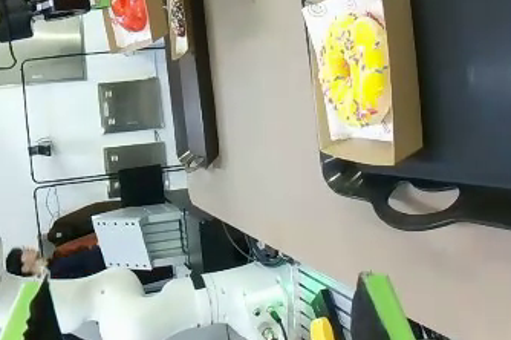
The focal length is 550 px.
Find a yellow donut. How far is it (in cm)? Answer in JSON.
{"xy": [355, 85], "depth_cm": 43.1}
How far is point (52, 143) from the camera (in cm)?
431.2
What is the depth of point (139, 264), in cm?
222.7
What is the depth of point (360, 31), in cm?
41.6
